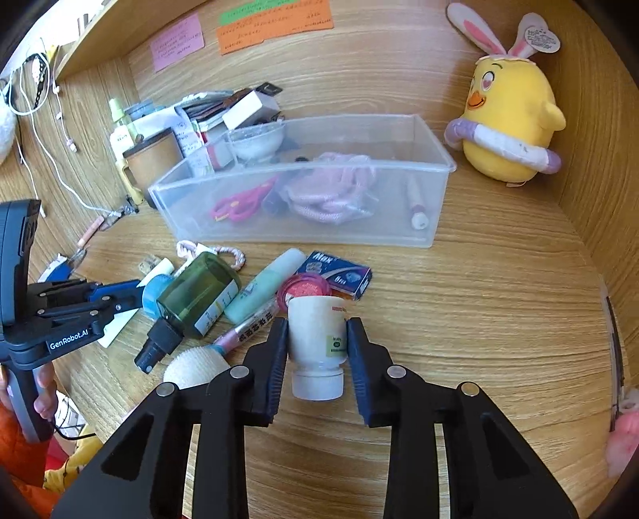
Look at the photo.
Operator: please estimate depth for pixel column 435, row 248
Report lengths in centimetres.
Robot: Estimated at 18.5 centimetres.
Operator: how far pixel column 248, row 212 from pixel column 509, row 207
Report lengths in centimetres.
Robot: roughly 27.5 centimetres
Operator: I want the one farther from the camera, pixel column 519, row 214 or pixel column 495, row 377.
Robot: That would be pixel column 519, row 214.
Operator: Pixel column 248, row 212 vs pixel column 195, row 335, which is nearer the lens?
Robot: It looks like pixel column 195, row 335 is nearer.
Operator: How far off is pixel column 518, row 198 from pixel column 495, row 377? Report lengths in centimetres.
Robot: It's about 23.5 centimetres.
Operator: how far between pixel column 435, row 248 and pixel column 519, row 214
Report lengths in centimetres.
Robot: I get 13.4 centimetres.
